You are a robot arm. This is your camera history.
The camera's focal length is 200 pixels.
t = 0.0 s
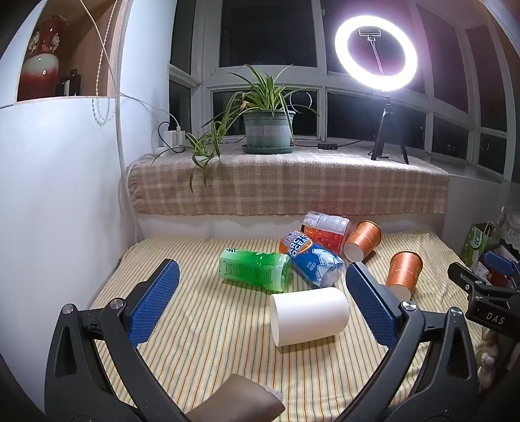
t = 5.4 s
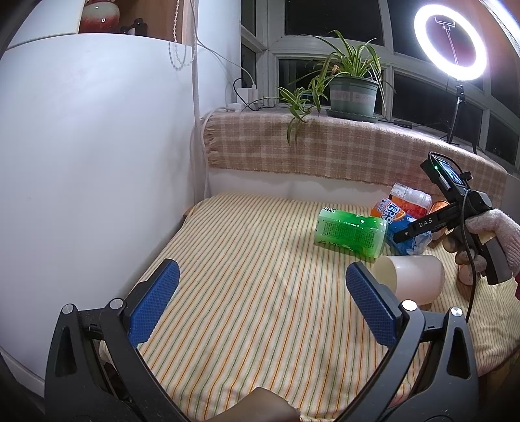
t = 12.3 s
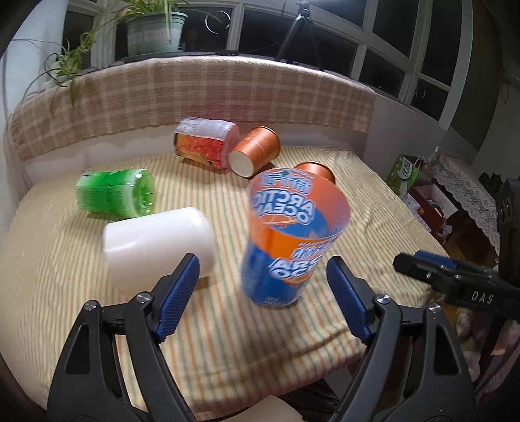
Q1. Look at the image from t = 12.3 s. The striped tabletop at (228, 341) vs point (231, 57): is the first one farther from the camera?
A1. No

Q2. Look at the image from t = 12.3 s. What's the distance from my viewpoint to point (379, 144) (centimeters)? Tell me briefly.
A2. Around 57.6 cm.

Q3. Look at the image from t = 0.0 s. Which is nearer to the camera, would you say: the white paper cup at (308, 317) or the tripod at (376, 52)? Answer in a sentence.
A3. The white paper cup is nearer the lens.

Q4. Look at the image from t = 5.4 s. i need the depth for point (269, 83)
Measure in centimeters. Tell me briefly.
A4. Roughly 97.3 cm.

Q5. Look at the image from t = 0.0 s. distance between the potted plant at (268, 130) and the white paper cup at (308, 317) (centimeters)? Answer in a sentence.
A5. It comes to 44.1 cm.

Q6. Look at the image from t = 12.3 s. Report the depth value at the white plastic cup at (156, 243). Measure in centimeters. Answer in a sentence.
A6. Its depth is about 14.7 cm.

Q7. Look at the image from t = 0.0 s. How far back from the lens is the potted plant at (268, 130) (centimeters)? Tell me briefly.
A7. About 49.6 cm from the camera.

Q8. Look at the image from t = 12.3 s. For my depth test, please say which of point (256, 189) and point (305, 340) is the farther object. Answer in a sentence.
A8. It would be point (305, 340).

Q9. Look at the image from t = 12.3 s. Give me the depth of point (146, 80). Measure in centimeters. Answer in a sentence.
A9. It's about 26.0 cm away.

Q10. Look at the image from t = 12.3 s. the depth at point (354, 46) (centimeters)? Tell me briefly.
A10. Close to 97.4 cm.

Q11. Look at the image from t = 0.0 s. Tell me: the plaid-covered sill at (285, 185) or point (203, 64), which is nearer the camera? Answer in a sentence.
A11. The plaid-covered sill at (285, 185) is closest.

